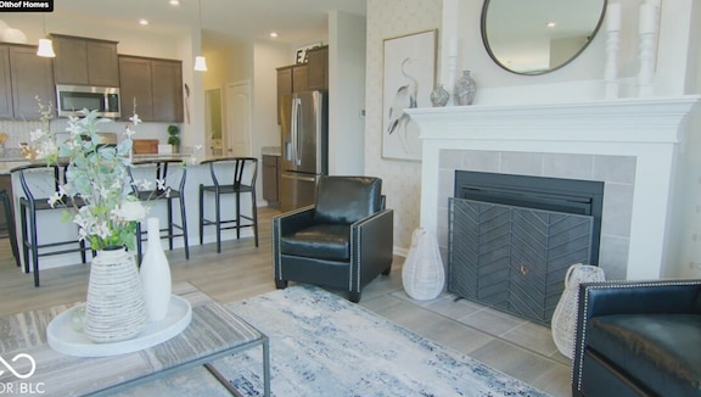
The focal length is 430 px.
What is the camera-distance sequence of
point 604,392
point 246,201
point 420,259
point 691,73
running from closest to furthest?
point 604,392
point 691,73
point 420,259
point 246,201

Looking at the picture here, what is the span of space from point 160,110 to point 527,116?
5.79 m

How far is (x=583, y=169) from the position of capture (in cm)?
262

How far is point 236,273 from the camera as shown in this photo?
12.5ft

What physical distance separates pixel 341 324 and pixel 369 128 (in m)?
2.56

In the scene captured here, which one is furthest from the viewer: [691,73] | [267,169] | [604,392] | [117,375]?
[267,169]

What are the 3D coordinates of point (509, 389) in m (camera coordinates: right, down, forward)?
(0.76, 0.91, 2.11)

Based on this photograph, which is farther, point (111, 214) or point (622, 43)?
point (622, 43)

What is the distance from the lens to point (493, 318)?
9.69ft

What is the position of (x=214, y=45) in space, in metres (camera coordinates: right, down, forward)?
(-2.46, -2.78, 7.72)

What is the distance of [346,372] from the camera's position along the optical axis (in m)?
2.24

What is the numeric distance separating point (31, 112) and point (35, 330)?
5.06m

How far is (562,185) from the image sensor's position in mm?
2747

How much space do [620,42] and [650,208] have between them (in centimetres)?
96

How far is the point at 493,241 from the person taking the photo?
10.1 feet

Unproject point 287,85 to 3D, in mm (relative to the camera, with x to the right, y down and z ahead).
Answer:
(-1000, -1797, 6819)

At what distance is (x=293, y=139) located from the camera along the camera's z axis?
6260 millimetres

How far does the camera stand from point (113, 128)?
6.51 metres

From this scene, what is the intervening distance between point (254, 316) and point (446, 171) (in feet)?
5.84

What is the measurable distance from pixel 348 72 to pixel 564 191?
11.3 ft

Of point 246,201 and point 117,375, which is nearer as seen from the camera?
point 117,375

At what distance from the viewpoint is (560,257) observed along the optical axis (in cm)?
272

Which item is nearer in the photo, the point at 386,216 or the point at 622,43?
the point at 622,43
